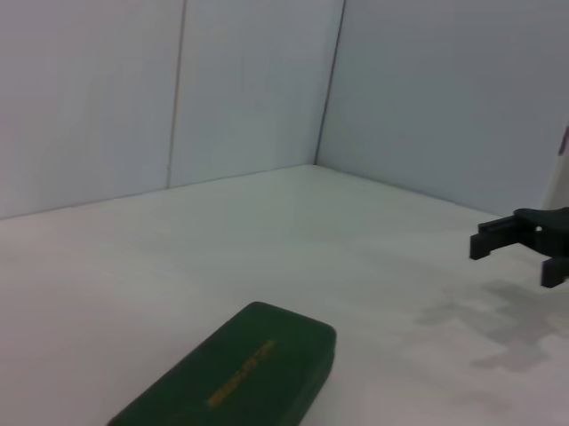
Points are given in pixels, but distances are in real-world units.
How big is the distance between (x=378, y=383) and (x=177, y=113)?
43.1cm

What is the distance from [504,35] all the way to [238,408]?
74.2 centimetres

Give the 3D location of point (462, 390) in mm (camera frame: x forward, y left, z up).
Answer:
(368, -124, -119)

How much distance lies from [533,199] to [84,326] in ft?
2.31

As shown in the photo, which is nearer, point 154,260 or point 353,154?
point 154,260

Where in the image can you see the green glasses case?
[233, 374]

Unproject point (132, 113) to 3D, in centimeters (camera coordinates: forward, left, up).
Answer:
(60.6, 16.4, 11.4)

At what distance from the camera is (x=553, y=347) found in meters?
0.45

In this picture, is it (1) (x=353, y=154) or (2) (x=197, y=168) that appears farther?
(1) (x=353, y=154)

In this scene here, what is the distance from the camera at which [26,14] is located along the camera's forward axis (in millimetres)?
471

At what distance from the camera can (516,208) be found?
0.84 metres

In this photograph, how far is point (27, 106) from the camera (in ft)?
1.64

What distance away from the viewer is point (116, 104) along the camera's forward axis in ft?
1.91

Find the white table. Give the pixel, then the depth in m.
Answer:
(373, 257), 0.586 m

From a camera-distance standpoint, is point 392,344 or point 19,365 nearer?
point 19,365

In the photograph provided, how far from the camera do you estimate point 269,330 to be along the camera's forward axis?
35.7 cm

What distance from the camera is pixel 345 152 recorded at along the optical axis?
0.98 meters

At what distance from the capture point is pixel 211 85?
70.3 centimetres

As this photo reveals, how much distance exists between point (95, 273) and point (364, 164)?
0.62m
